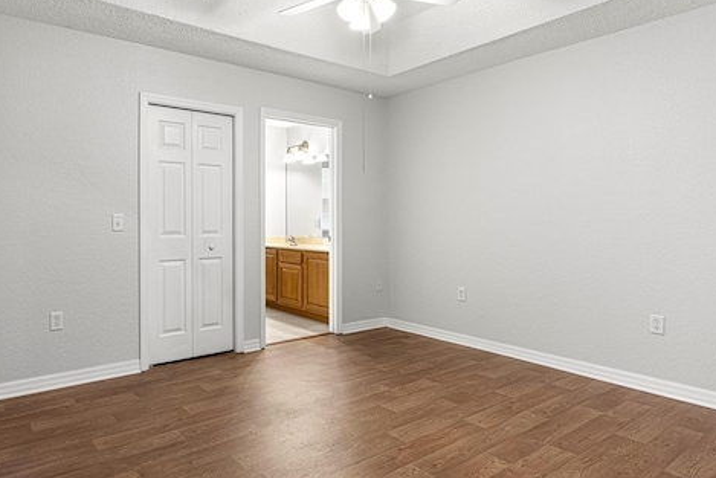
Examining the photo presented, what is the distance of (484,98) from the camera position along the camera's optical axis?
4453 millimetres

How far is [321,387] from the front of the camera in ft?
11.3

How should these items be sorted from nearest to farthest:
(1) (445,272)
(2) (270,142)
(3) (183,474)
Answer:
(3) (183,474), (1) (445,272), (2) (270,142)

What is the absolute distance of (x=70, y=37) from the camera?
3.25 meters

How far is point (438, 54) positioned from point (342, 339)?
2.66 m

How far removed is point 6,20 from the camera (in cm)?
299

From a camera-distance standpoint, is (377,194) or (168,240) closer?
(168,240)

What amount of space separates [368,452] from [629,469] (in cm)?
119

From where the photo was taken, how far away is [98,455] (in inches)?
93.5

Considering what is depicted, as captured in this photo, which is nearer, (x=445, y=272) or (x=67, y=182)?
(x=67, y=182)

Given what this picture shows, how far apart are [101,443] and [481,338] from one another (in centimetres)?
315

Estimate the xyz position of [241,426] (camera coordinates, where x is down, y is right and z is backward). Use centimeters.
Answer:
(103, -65, -277)

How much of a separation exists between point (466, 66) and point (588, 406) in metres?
2.74

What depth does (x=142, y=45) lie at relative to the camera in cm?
358

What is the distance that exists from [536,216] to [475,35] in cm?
148

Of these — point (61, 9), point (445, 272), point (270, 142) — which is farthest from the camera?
point (270, 142)

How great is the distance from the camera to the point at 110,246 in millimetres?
3500

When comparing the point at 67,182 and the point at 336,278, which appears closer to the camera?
the point at 67,182

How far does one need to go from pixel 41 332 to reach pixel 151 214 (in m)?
1.11

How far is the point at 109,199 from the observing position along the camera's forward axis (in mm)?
3474

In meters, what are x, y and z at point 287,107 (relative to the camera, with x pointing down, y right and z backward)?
(-1.20, -0.65, -4.50)

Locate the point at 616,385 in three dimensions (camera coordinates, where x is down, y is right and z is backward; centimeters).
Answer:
(100, 175, -369)

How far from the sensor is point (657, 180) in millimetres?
3512
